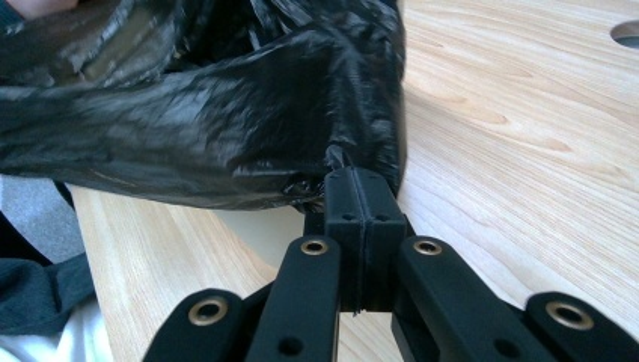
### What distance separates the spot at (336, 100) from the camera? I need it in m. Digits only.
0.144

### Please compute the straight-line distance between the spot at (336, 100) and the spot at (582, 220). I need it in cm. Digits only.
18.7

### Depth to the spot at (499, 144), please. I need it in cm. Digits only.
26.3

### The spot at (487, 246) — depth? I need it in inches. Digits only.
8.5

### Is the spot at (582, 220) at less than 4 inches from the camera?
nope

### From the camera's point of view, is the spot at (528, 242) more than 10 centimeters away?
yep

